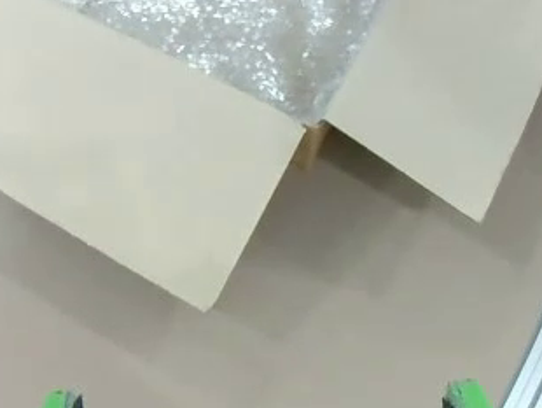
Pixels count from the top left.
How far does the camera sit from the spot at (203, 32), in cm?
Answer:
48.4 centimeters.
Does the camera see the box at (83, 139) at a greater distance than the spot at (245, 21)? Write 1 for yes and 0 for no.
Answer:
0
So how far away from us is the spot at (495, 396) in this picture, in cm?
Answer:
43.2 centimeters.
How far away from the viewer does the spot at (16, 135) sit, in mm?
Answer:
394 millimeters.
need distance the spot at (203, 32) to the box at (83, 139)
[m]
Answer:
0.149 meters.
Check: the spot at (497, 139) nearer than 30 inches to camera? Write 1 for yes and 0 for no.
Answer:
1
